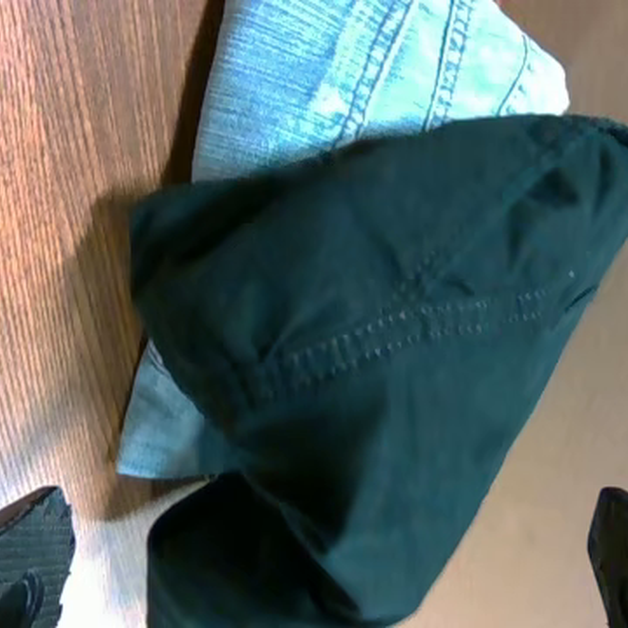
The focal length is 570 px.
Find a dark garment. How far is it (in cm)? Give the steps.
Position in the image: (363, 281)
Opposite edges: (401, 138), (424, 593)
Span in pixels = sqrt((424 - 401)^2 + (593 - 138)^2) = 456 px
Actual span ≈ 14.8 cm
Distance = focal length * actual span / span in pixels = 570 * 14.8 / 456 = 18.5 cm
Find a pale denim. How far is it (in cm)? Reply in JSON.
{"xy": [337, 70], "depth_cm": 18.7}
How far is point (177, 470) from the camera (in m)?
0.24
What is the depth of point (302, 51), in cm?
18.1
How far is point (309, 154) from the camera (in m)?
0.19
